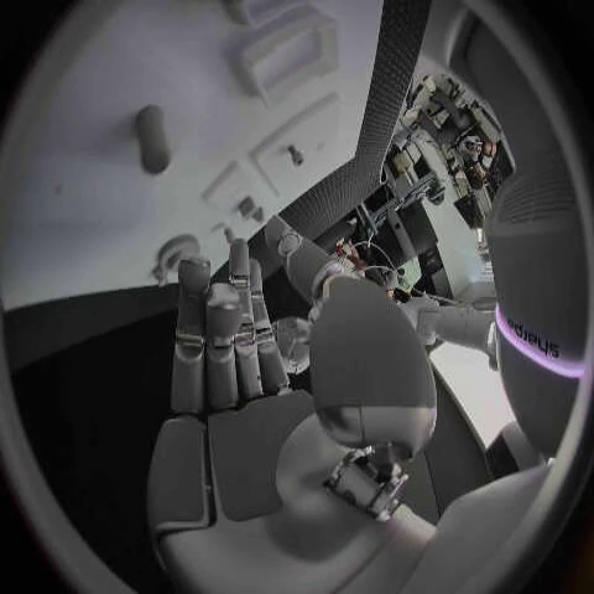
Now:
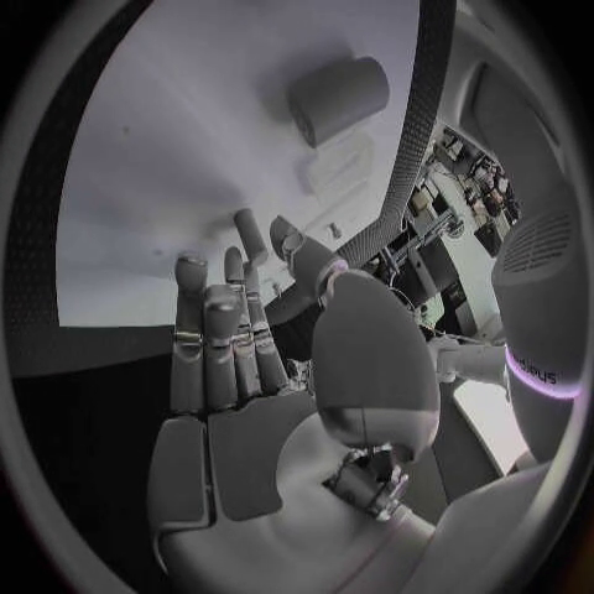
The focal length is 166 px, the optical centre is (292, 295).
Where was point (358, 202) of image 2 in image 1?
[325, 123]
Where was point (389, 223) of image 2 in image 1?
[366, 171]
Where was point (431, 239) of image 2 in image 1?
[411, 202]
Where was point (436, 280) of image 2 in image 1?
[414, 243]
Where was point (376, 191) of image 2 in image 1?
[349, 115]
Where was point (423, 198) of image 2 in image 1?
[404, 161]
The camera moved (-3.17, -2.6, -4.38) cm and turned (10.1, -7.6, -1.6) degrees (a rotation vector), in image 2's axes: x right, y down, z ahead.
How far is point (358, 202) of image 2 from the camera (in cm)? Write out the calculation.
Match in image 1: (325, 123)
Lens distortion: too large to triangulate
Depth ~ 22.5 cm
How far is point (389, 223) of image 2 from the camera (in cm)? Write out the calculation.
Match in image 1: (366, 171)
Lens distortion: too large to triangulate
Depth ~ 42.0 cm
